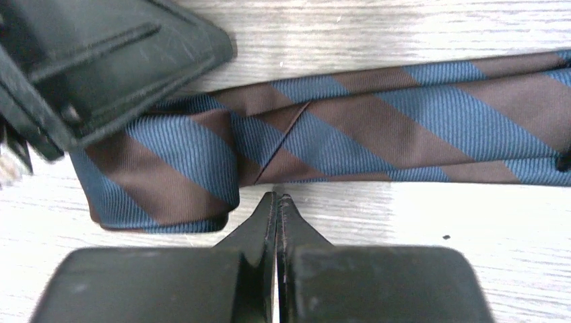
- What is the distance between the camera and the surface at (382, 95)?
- The depth is 125 mm.
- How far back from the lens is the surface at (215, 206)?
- About 115 mm.
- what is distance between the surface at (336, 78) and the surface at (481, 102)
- It's about 60 mm.
